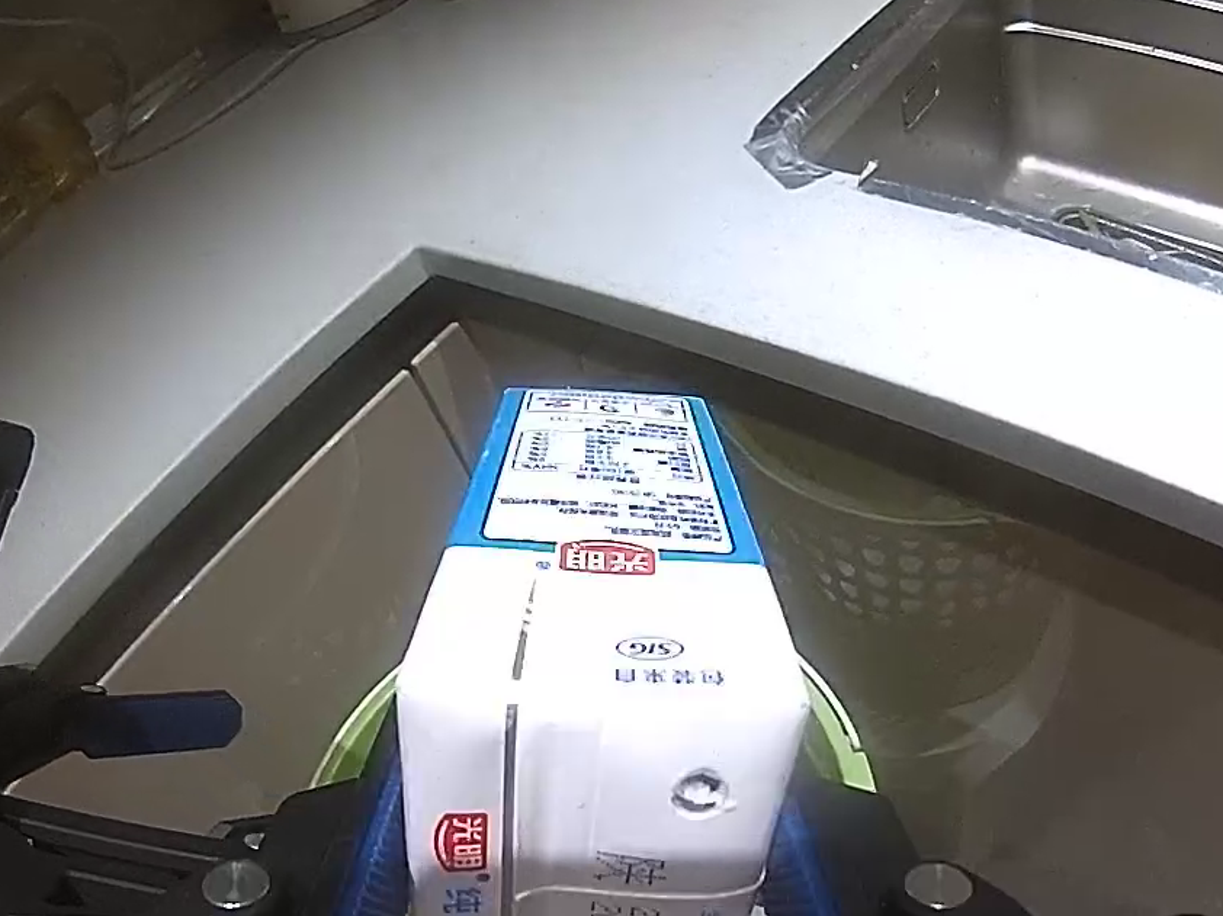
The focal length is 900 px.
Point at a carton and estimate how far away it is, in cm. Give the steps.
Position in the image: (604, 700)
Edges: (396, 707), (803, 728)
Apparent span = √((803 − 396)² + (728 − 707)²) = 408 px
True span ≈ 4.0 cm
Depth = focal length × true span / apparent span = 900 × 4.0 / 408 = 8.8 cm
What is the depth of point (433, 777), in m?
0.09
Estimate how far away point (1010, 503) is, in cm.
27.2
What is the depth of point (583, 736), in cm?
8.5
